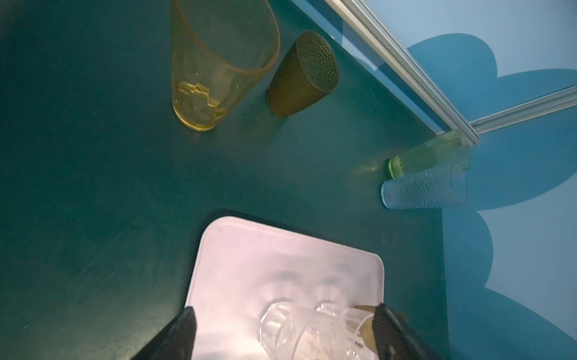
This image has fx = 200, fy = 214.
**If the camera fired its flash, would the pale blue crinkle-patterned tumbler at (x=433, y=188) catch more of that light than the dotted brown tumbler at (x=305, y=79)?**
no

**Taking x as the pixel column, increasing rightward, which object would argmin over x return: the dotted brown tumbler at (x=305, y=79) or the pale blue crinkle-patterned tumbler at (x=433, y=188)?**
the dotted brown tumbler

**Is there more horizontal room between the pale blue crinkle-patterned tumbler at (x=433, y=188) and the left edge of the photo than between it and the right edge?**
yes

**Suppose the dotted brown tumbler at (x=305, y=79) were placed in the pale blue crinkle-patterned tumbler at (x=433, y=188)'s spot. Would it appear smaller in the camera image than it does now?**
yes

